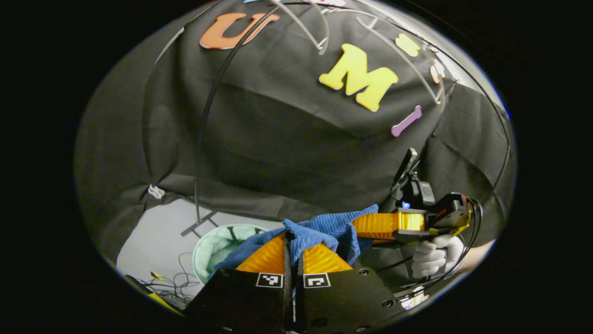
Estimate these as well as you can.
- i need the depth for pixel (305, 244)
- 10.8 cm or so.
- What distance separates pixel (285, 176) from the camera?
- I'd estimate 82.4 cm.
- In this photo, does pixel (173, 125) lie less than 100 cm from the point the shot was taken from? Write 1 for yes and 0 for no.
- 1
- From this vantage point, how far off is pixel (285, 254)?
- Around 9.5 cm.
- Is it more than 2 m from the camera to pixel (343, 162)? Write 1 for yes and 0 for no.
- 0
